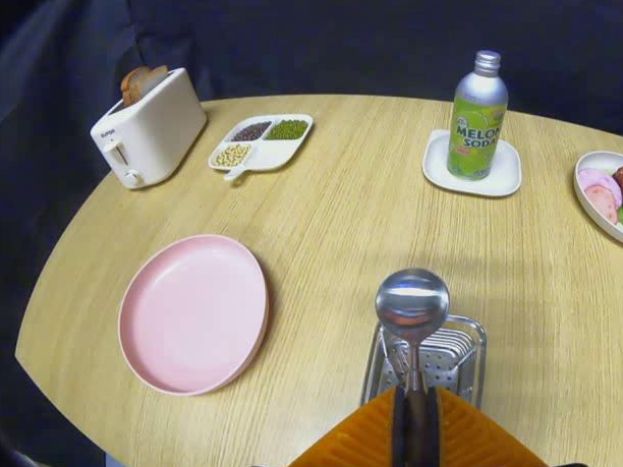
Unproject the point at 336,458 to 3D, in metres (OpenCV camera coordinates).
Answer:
(0.001, 0.079, 0.082)

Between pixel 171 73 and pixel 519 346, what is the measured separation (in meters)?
0.74

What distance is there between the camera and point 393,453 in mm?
81

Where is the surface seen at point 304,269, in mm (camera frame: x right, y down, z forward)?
(-9, 46, 380)

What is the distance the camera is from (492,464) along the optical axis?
0.06 metres

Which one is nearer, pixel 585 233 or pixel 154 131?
pixel 585 233

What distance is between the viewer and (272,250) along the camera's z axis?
410 millimetres

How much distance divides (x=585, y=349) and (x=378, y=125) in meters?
0.50

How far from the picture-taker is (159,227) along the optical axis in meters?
0.49

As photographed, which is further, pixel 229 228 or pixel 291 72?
pixel 291 72

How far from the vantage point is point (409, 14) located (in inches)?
20.00

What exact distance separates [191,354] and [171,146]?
412 mm

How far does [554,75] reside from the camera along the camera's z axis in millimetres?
465

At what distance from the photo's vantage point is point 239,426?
27.7 centimetres

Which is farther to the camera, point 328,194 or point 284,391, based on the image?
point 328,194

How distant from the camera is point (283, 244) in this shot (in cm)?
41.2

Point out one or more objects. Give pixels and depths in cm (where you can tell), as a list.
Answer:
- wire cutlery holder (469, 355)
- white coaster (498, 184): 39.0 cm
- white toaster (149, 128): 48.6 cm
- melon soda bottle (477, 118): 32.4 cm
- metal spoon (413, 300)
- pink plate (195, 313): 36.8 cm

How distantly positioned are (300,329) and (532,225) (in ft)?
1.00
